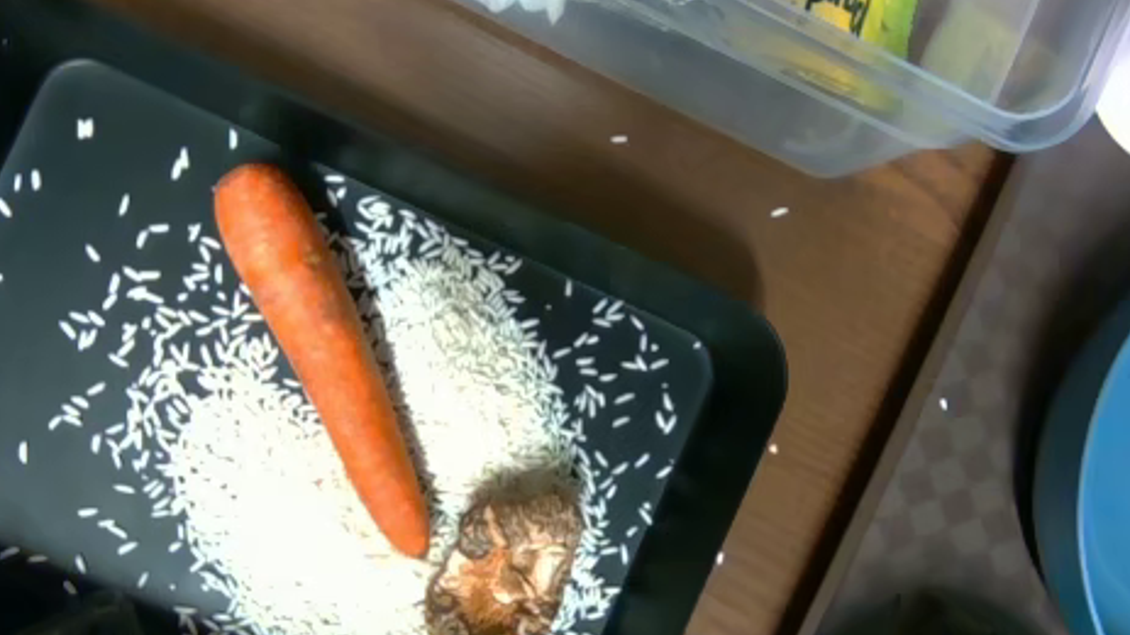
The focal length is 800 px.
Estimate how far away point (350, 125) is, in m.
0.239
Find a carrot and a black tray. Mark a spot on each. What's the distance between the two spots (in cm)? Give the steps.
Carrot: at (286, 267), depth ~ 24.2 cm
Black tray: at (28, 54), depth ~ 25.1 cm
Difference in the image plane ~ 11.1 cm
Depth difference = 25.1 - 24.2 = 0.9 cm
Distance = sqrt(difference in the image plane**2 + depth difference**2) = sqrt(11.1**2 + 0.9**2) = 11.1 cm
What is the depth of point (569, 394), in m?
0.277
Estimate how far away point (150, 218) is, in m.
0.263
